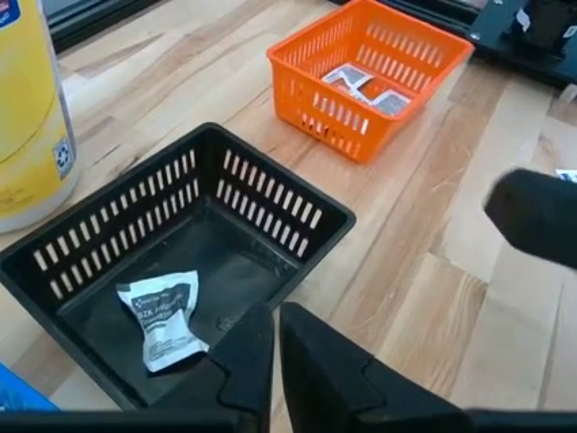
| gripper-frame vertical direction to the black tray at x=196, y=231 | down |
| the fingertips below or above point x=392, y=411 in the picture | above |
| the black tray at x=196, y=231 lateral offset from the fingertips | left by 39 mm |
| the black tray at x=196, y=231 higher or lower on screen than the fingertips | higher |
